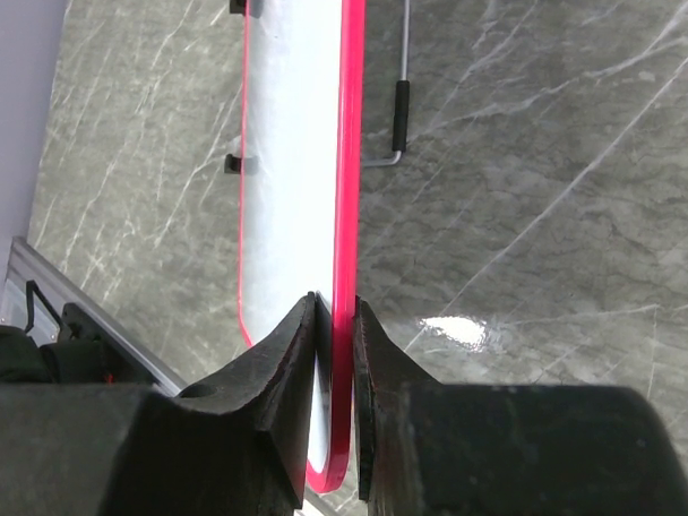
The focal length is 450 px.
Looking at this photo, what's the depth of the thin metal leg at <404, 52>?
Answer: 0.333m
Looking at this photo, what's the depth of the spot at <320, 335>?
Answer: 0.142m
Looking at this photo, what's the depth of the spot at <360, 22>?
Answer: 0.126m
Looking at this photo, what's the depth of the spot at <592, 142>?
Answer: 0.268m
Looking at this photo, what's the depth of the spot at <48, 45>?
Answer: 0.626m
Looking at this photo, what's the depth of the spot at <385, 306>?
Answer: 0.349m
